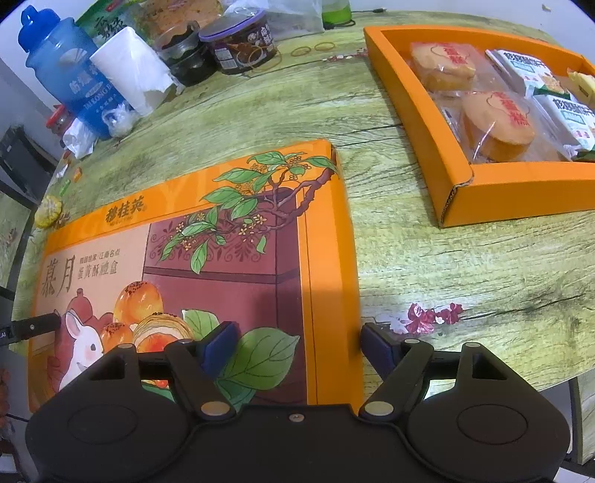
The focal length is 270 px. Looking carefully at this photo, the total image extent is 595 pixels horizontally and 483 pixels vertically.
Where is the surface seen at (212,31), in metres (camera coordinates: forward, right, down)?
(0.274, -0.118, -0.319)

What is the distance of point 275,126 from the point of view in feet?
0.866

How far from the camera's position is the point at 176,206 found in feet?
0.516

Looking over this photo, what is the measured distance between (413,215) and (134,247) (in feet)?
0.643

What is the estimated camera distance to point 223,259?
13.4 centimetres

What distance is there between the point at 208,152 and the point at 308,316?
0.237 m

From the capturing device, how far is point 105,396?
5.0cm

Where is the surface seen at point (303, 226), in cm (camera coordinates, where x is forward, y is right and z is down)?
(12.8, 0.3, -1.6)

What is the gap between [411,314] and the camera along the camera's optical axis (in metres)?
0.169

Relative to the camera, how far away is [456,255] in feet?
0.568

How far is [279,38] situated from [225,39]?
0.397 ft

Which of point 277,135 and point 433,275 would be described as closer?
point 433,275

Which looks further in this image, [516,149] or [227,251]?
[516,149]

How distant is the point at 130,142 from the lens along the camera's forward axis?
34.7cm

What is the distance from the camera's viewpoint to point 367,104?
24.6cm

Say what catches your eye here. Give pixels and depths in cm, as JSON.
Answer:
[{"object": "lid", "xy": [193, 268], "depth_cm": 13.7}, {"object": "open tray", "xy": [457, 178], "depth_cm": 13.4}]

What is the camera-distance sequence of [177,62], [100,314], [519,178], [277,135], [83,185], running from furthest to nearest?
[83,185]
[177,62]
[277,135]
[100,314]
[519,178]

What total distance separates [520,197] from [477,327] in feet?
0.304
